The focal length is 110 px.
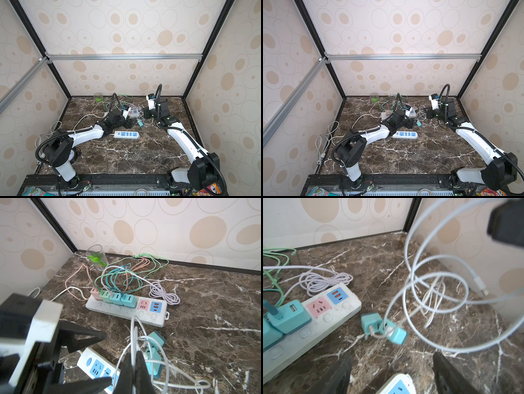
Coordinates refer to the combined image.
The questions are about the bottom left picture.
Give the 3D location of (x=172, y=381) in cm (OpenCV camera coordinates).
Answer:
(10.5, 19.7, 26.9)

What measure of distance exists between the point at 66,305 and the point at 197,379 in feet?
1.752

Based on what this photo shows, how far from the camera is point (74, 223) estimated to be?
1.968 feet

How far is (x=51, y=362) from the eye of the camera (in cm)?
14.4

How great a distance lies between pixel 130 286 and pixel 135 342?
37.7 cm

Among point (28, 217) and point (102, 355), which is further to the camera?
point (28, 217)

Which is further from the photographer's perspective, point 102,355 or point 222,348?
point 102,355

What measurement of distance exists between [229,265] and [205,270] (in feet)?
0.294

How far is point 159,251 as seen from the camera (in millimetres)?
498

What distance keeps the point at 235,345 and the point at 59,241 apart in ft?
3.112

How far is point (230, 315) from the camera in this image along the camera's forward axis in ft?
1.000

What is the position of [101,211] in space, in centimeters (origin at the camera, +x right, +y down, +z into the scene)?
(-12.6, -34.0, 47.5)

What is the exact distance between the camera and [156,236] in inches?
17.73

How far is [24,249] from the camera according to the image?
57.6 cm

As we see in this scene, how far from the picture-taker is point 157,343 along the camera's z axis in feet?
0.944

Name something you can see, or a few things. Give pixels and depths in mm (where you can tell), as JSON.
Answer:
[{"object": "long white power strip", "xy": [127, 311], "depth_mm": 368}, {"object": "coiled lilac cable", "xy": [164, 294]}, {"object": "white cable", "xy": [133, 330]}]

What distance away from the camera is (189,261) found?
17.98 inches
